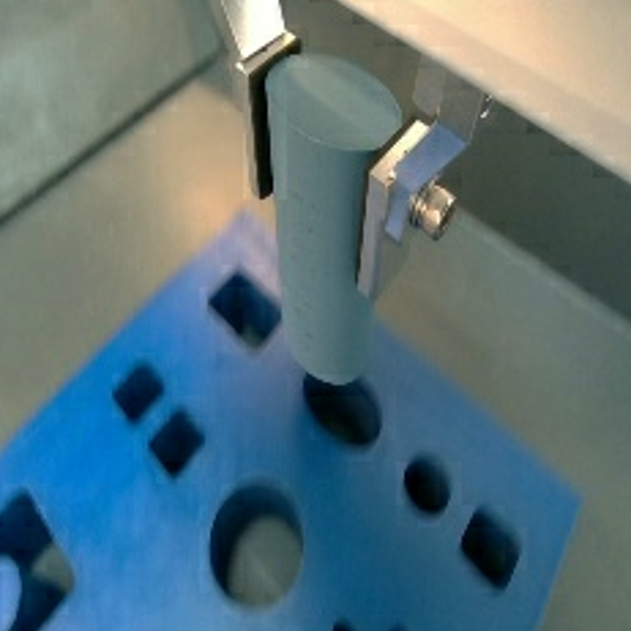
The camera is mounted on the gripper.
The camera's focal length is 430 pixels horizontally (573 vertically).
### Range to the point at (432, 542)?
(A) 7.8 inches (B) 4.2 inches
A

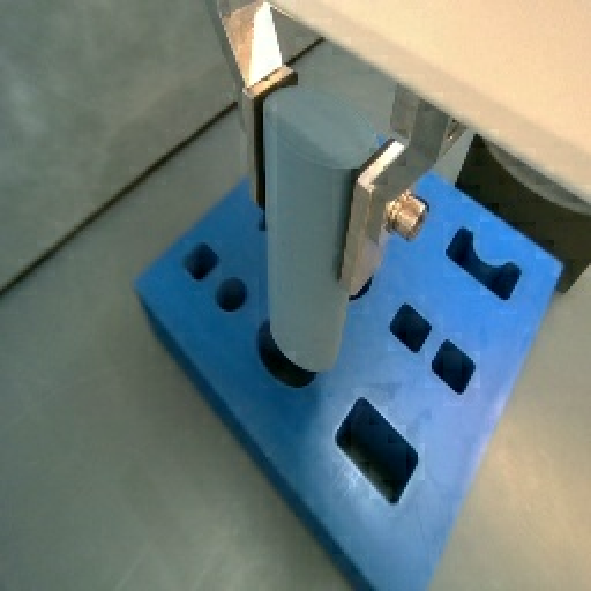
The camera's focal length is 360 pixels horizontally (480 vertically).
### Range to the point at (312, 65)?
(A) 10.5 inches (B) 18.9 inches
B

